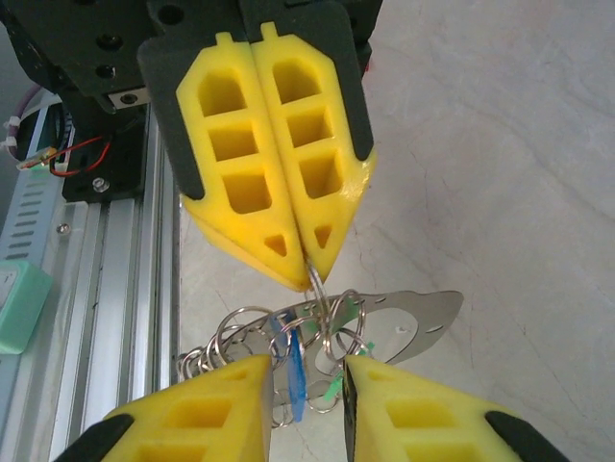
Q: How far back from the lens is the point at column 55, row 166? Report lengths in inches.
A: 14.0 inches.
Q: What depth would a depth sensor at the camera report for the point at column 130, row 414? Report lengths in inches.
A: Close to 2.5 inches.
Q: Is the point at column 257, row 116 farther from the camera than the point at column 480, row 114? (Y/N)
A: N
